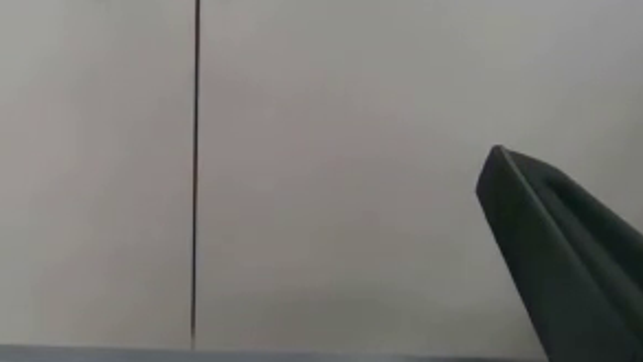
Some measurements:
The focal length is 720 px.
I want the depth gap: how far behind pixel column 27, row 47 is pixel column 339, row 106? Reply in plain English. Roughly 7.3 cm.
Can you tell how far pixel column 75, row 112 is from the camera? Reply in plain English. Looks like 48.9 cm.
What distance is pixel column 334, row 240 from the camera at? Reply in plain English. 61.6 cm from the camera.
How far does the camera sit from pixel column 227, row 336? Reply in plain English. 68.7 cm, roughly.
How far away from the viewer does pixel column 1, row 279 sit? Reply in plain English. The depth is 59.4 cm.
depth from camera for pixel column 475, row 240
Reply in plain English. Looks like 64.0 cm.
